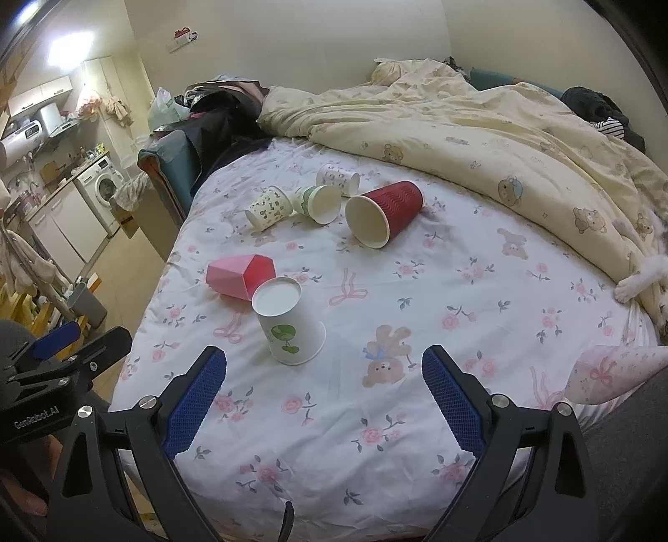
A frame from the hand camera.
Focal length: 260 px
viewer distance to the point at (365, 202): 353mm
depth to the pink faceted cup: 313mm
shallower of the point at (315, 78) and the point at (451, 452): The point at (451, 452)
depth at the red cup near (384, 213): 342mm
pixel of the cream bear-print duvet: (522, 167)
